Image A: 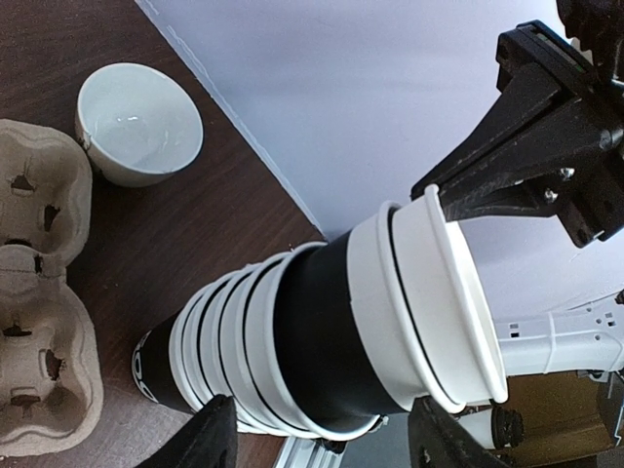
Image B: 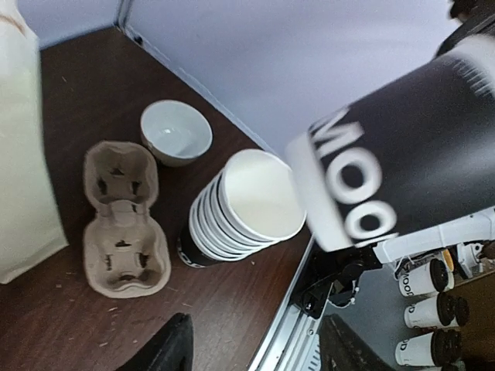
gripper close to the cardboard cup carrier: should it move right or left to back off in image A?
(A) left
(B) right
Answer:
B
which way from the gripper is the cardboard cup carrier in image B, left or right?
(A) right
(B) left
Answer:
B
